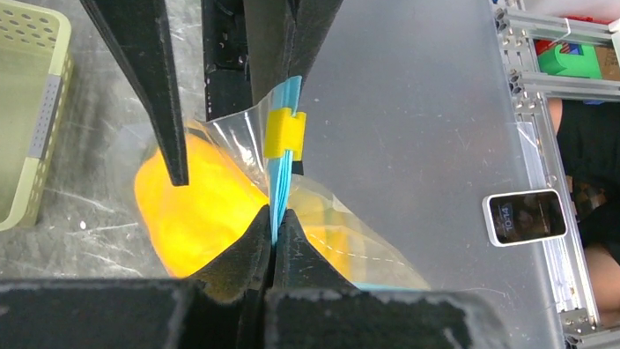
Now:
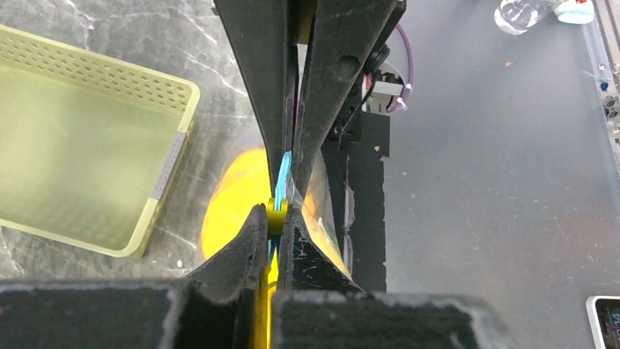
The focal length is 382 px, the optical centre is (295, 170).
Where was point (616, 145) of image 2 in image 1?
[505, 57]
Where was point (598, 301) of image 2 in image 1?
[491, 200]
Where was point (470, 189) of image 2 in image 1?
[381, 110]
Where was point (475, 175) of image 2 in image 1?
[384, 96]
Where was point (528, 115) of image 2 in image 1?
[430, 32]
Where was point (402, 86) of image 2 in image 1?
hidden
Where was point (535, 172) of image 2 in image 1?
[438, 87]
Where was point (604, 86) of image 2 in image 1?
out of view
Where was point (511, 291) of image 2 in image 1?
[421, 202]
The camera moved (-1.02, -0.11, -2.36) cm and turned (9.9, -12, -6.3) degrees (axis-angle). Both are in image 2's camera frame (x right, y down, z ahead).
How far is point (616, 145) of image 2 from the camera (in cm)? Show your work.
In image 1: (505, 57)
Lens distortion: small
With the camera's turn undone = (505, 57) rotated by (-9.9, 12, 6.3) degrees = (624, 145)
Parallax in x = 624 - 616 = 8 px, too small to triangulate
Depth by eye ≈ 60.6 cm
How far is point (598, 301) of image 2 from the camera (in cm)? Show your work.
In image 1: (491, 200)
Lens distortion: small
With the camera's turn undone = (491, 200) rotated by (-9.9, 12, 6.3) degrees = (607, 309)
Parallax in x = 607 - 598 = 9 px, too small to triangulate
Depth by eye ≈ 49.4 cm
